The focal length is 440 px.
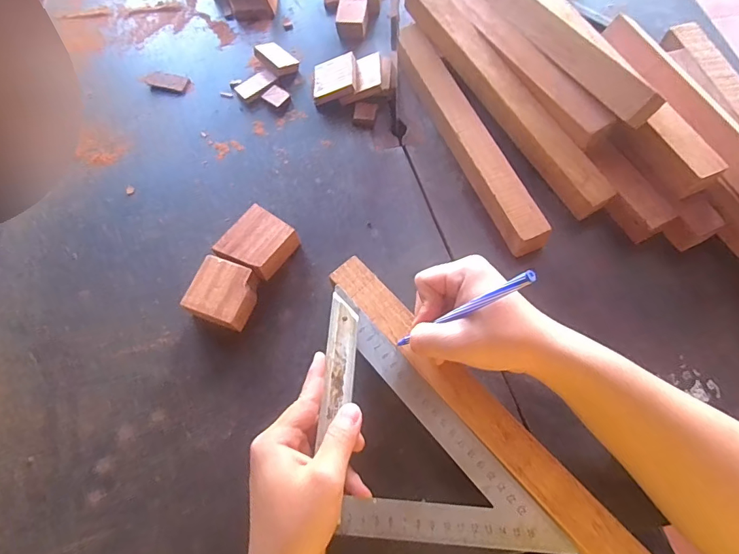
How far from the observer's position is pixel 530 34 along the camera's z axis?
466mm

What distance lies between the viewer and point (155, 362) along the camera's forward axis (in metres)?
0.409

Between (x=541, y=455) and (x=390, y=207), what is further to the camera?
(x=390, y=207)

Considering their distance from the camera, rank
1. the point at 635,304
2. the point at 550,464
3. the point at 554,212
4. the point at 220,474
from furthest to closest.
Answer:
the point at 554,212, the point at 635,304, the point at 220,474, the point at 550,464

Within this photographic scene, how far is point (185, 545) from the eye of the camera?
35.0 cm

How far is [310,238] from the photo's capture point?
0.456m

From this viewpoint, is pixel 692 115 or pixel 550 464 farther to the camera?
pixel 692 115

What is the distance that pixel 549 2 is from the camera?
1.668 feet

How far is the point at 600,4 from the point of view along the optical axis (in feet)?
1.916

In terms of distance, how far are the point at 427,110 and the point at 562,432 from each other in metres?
0.370

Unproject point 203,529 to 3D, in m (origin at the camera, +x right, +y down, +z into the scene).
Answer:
(-0.134, 0.204, 0.355)

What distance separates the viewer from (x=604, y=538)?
0.309 metres

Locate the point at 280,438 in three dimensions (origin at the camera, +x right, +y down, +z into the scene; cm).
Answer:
(-6.4, 11.6, 31.7)

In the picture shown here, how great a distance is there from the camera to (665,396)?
0.296m

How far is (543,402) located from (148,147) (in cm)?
50.4

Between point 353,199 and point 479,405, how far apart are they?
0.805 ft

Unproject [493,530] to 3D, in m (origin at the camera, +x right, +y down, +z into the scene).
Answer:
(0.089, 0.183, 0.317)

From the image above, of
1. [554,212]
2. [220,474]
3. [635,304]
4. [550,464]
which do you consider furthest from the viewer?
[554,212]

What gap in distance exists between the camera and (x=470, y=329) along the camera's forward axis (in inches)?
12.04

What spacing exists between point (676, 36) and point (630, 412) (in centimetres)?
46.1

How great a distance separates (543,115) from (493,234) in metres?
0.131

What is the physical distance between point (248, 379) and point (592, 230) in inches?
14.34
